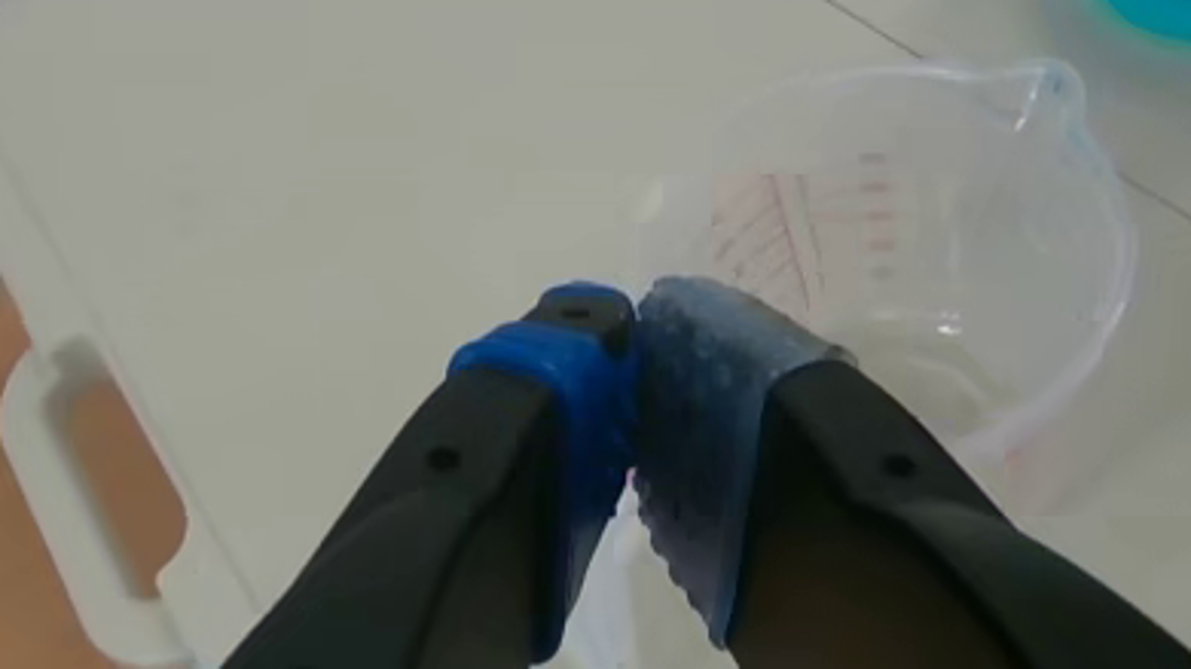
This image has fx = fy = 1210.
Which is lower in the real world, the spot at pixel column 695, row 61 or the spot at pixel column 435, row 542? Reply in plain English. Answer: Of the spot at pixel column 695, row 61 and the spot at pixel column 435, row 542, the spot at pixel column 695, row 61 is lower.
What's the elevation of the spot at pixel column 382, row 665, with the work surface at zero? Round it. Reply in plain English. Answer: Relative to the work surface, the height of the spot at pixel column 382, row 665 is 22 centimetres.
